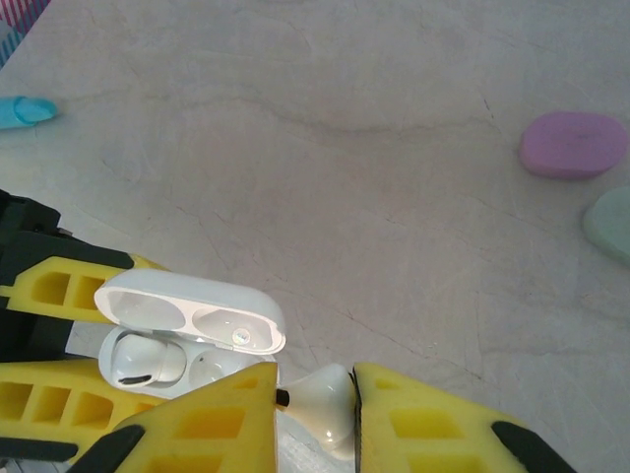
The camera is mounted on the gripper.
1. what depth is the purple case at (573,145) at
Answer in cm. Format: JSON
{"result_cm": 24.9}
2. How far into the scene is the pale green case at (613,225), counting from the camera in cm? Format: JSON
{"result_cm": 23.4}
3. Give me the range from the camera to the table at (394,118). Answer in cm. Format: JSON
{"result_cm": 31.5}
4. Estimate the camera's range to the point at (420,389). Answer in cm. Format: JSON
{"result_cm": 7.5}
